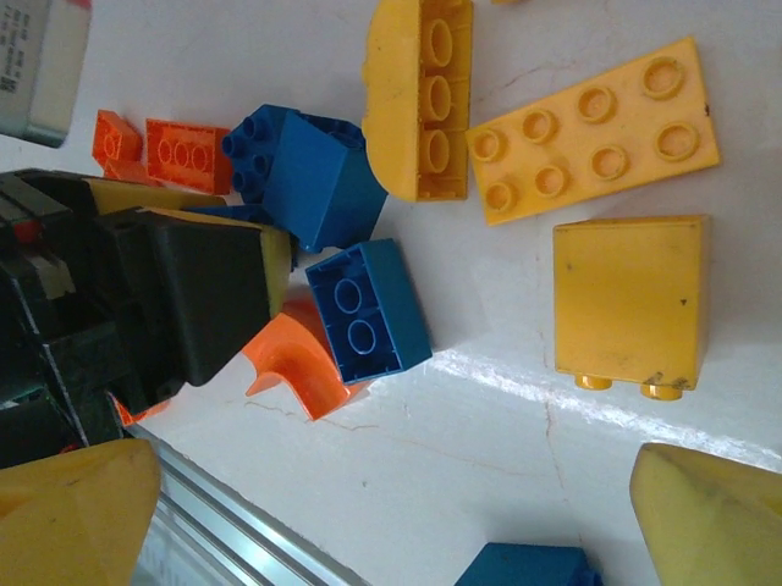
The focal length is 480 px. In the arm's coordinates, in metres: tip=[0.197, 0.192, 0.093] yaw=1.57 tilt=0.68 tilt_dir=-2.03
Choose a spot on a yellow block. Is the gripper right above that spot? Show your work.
Yellow block: at (629, 299)
Where the gripper would land: (541, 357)
Gap right in the picture ≈ 0.031 m
Gap up in the picture ≈ 0.028 m
Picture right, in the arm's axes = (cos(yaw), sin(yaw)) = (cos(1.57), sin(1.57)) = (0.001, 1.000)
Picture up, in the arm's axes = (-sin(yaw), cos(yaw)) = (-1.000, 0.001)
Move = gap right × picture right + gap up × picture up = 0.031 × (0.001, 1.000) + 0.028 × (-1.000, 0.001) = (-0.028, 0.031) m
Target = tip + move = (0.197, 0.192) + (-0.028, 0.031) = (0.169, 0.223) m
Length of the move = √((-0.028)² + 0.031²) = 0.042 m
Lined up (within 0.02 m)? 0.042 ≥ 0.02, so no
